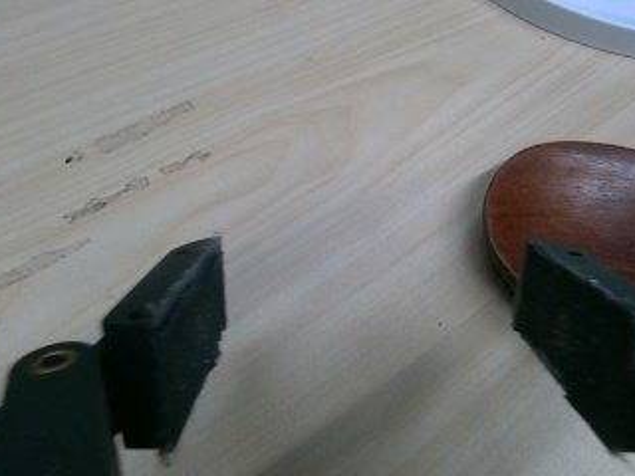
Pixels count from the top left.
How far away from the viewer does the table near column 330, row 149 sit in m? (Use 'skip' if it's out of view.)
0.161 meters
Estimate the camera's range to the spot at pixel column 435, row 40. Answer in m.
0.194 meters
